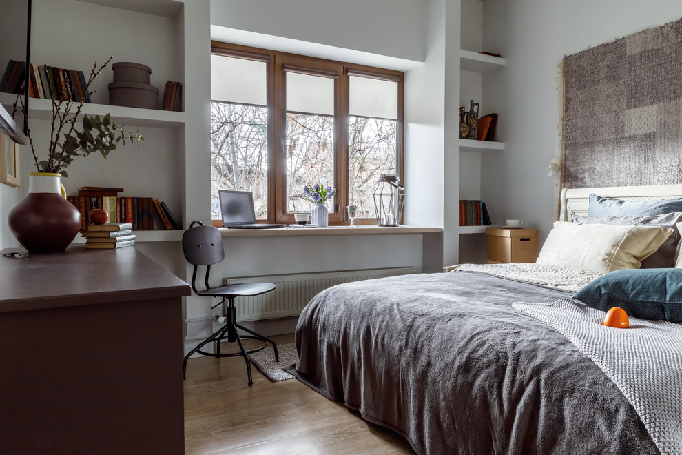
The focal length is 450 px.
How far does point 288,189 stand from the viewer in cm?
376

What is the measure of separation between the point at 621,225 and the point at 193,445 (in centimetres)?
245

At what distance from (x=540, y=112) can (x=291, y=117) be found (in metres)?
2.13

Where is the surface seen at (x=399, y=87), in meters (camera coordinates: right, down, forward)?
(0.56, -1.33, 4.23)

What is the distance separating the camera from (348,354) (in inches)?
82.7

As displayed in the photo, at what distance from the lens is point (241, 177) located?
3.58 m

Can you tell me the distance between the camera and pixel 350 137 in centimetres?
404

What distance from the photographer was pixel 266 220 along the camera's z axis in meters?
3.67

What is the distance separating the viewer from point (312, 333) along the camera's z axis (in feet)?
7.95

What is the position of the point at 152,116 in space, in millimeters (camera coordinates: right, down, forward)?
(-1202, -710, 2848)

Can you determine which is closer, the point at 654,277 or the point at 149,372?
the point at 149,372

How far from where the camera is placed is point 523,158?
3967 mm

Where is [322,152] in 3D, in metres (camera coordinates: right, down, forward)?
(-0.16, -0.65, 3.90)

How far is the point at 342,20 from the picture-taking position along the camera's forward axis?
359 cm

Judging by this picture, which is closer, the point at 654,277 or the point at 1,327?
the point at 1,327

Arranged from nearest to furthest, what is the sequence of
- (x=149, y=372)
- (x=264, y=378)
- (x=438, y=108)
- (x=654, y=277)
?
(x=149, y=372) → (x=654, y=277) → (x=264, y=378) → (x=438, y=108)

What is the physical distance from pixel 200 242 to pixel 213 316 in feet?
2.38

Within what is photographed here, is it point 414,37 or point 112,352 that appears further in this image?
point 414,37

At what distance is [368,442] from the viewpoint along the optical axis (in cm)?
186

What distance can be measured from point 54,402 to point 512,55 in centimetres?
433

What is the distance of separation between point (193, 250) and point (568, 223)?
2344mm

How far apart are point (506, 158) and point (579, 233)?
5.60 ft

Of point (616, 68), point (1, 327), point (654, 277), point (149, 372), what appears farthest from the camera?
point (616, 68)
